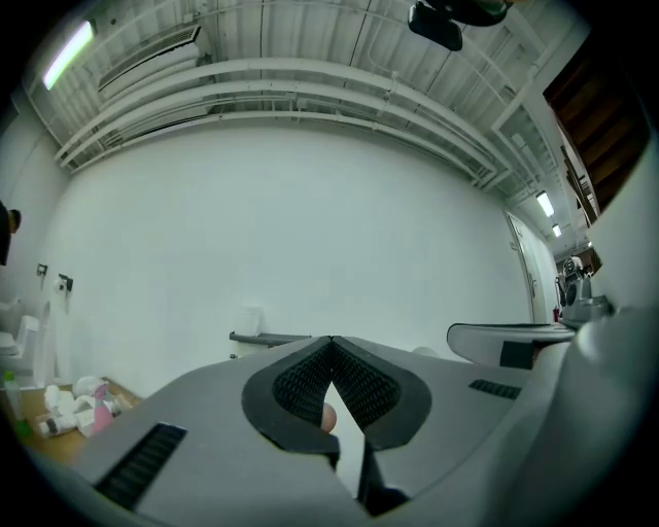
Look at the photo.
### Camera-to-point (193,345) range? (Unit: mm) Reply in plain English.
In camera coordinates, point (193,345) has a depth of 499 mm.

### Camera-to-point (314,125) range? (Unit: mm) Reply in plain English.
In camera coordinates, point (314,125) has a depth of 1119 mm.

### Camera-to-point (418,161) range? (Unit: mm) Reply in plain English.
In camera coordinates, point (418,161) has a depth of 1263 mm.

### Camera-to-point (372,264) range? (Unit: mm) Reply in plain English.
In camera coordinates, point (372,264) has a depth of 791 mm.

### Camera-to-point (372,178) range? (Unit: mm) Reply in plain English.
In camera coordinates, point (372,178) has a depth of 1007 mm.

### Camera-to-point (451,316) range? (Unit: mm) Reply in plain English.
In camera coordinates, point (451,316) has a depth of 800 mm.

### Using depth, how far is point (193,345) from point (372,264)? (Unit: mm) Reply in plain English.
The straight-line distance between point (193,345) and point (372,264) is 935 mm.

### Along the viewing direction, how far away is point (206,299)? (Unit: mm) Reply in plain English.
The camera sees point (206,299) at a depth of 574 mm.

